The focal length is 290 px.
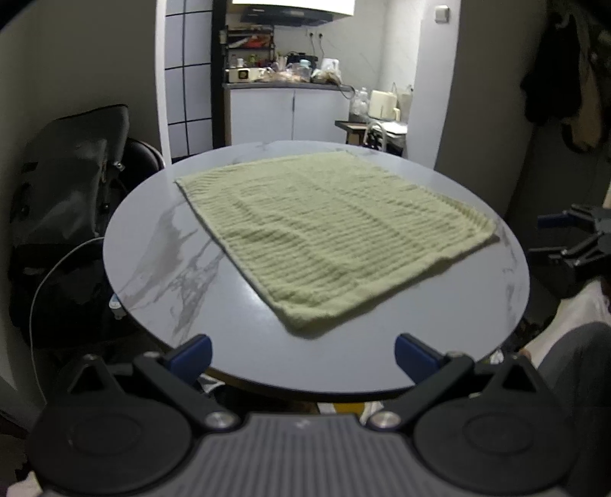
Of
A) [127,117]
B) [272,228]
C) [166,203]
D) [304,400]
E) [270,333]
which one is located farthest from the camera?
[127,117]

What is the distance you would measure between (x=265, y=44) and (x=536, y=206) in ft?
7.986

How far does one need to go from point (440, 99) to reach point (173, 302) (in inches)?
52.61

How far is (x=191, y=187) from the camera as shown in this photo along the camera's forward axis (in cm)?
34.9

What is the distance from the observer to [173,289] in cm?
20.1

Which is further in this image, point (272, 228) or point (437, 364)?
point (272, 228)

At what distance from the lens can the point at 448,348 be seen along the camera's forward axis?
17.1 centimetres

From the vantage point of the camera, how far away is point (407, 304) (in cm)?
20.3

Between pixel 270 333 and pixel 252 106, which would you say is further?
pixel 252 106

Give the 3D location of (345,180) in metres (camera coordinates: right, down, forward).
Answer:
(0.060, -0.126, 0.386)

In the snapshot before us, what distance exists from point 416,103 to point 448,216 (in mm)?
1171

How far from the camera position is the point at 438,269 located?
241 mm

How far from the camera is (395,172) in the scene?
18.08 inches

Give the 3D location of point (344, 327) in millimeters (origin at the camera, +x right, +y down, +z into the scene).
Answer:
(28, 39, 184)

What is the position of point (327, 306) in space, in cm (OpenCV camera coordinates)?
(1.7, 2.6, 19.4)

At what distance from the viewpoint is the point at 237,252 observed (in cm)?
24.0

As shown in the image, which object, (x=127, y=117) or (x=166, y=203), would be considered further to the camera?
(x=127, y=117)

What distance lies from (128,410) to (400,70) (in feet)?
9.514

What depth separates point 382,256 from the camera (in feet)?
0.809

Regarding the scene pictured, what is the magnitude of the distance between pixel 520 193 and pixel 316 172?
1.846m

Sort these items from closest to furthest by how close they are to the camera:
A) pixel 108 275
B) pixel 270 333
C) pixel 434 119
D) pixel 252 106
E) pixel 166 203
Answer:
1. pixel 270 333
2. pixel 108 275
3. pixel 166 203
4. pixel 434 119
5. pixel 252 106

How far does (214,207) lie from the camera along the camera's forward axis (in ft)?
1.012

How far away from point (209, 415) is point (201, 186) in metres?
0.348
